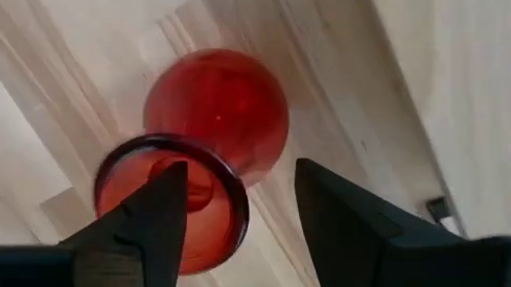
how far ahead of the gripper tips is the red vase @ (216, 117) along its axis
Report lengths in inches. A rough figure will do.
approximately 1 in
